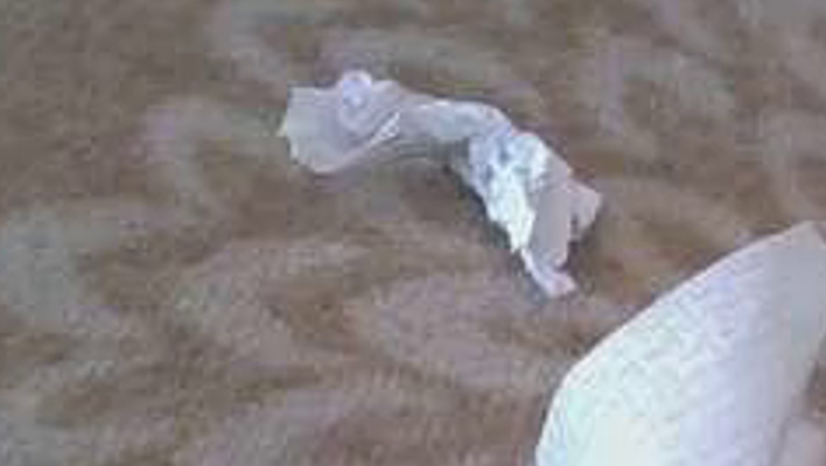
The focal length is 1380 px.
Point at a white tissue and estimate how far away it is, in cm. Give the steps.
Location: (369, 120)
Edge pixels: (306, 87), (582, 233)
Size in pixels = sqrt((582 - 306)**2 + (233 - 87)**2) = 312 px
Actual size ~ 7.4 cm
Depth = focal length * actual size / size in pixels = 1380 * 7.4 / 312 = 32.7 cm
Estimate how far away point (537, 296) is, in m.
0.31
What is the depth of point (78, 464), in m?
0.27
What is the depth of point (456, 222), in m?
0.33
